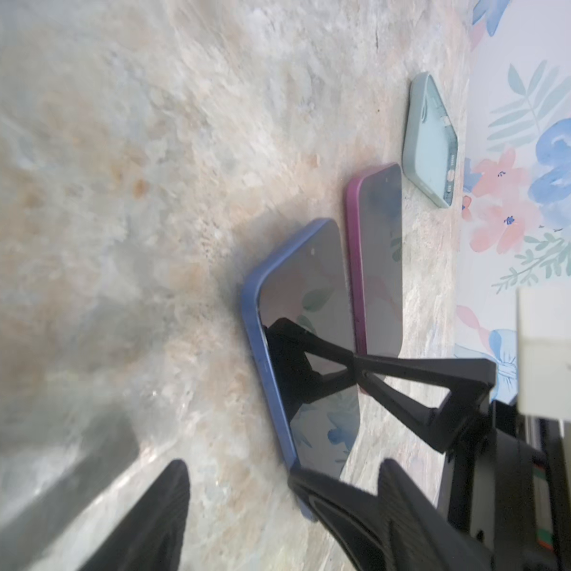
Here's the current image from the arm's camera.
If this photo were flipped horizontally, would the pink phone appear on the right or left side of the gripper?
left
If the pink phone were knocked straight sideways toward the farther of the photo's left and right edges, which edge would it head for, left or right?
left
